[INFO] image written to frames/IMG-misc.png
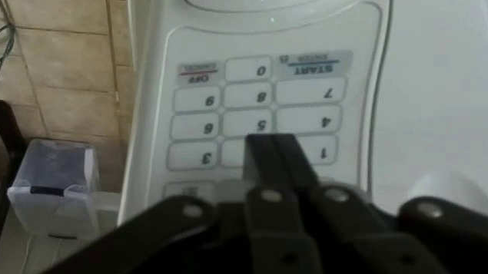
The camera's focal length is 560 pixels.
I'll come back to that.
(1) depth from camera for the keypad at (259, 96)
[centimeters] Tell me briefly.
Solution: 20.6 cm or so.
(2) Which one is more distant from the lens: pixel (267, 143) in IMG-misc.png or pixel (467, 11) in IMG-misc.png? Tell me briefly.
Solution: Pixel (467, 11) in IMG-misc.png, I'd say.
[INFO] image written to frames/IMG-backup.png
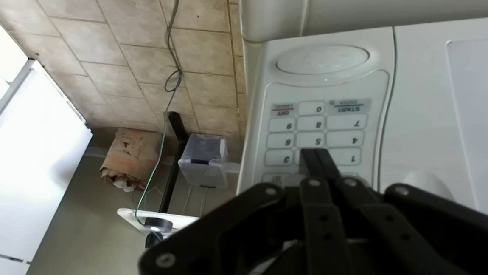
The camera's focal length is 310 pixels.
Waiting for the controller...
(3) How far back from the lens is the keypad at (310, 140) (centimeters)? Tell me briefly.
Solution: Roughly 19.2 cm.
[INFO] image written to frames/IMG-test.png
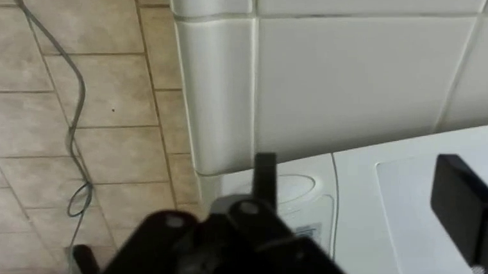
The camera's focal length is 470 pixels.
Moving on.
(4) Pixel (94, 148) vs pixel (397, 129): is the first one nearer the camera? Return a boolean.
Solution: false
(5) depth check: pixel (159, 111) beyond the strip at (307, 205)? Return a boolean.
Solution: true
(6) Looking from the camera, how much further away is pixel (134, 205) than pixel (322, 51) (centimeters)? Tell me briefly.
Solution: Pixel (134, 205) is 169.0 cm farther back.
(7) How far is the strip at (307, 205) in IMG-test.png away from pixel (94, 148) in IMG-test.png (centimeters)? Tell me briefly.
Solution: Around 154.3 cm.
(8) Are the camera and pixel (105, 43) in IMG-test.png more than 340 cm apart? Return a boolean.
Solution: false
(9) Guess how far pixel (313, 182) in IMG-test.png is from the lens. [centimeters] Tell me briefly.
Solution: Maybe 36.2 cm.
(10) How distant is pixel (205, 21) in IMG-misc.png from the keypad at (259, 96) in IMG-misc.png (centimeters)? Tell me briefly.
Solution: Straight line: 4.4 cm.
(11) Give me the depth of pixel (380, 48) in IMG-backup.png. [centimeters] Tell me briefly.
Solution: Its depth is about 21.1 cm.
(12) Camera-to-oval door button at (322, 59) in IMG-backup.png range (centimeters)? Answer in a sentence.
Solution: The oval door button at (322, 59) in IMG-backup.png sits about 21.9 cm away.
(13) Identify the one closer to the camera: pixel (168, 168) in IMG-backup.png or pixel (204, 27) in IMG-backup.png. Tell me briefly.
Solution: Pixel (204, 27) in IMG-backup.png.
